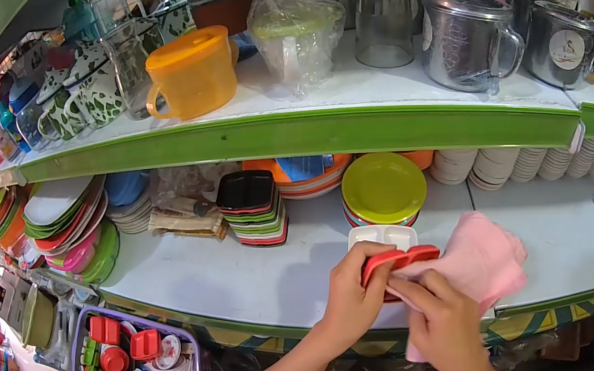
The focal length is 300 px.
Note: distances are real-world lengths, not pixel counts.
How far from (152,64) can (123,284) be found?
582 mm

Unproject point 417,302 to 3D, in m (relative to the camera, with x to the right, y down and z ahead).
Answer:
(0.115, 0.117, 0.257)

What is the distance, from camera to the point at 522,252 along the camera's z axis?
0.312m

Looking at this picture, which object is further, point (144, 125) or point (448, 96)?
point (144, 125)

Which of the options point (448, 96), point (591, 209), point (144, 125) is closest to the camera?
point (448, 96)

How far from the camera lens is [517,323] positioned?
45.7cm

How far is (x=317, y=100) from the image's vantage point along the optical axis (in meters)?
0.256

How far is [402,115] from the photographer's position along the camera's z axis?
0.223 meters

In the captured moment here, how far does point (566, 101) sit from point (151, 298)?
79.2cm

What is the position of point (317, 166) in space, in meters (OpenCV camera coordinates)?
(0.045, -0.040, 0.636)

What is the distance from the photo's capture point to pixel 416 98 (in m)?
0.233

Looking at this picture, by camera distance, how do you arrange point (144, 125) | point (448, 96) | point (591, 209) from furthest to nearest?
point (591, 209), point (144, 125), point (448, 96)

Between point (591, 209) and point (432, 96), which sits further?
point (591, 209)

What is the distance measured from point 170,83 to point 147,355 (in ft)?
2.195

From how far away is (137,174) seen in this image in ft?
1.902

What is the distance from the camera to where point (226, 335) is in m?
0.595

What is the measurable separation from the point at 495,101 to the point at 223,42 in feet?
0.846

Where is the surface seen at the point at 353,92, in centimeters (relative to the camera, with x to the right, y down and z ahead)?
(5.0, -8.5, 25.6)

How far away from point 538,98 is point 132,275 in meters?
0.822

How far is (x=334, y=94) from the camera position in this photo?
0.259 meters

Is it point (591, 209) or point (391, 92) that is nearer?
point (391, 92)

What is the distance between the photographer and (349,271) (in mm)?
281

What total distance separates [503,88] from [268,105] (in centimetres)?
23.0
